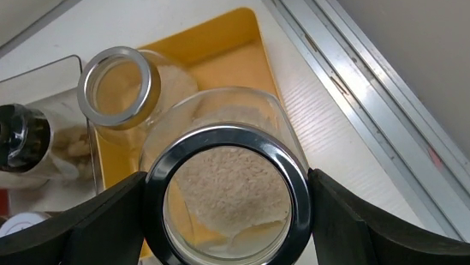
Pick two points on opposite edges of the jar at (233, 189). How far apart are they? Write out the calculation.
Physical size ~ 6.0 cm
Edges: (150, 196), (305, 184)
Size in pixels = sqrt((305 - 150)**2 + (196 - 184)**2) = 155 px
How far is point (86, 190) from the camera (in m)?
0.377
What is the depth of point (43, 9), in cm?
45.1
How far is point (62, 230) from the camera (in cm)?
8.3
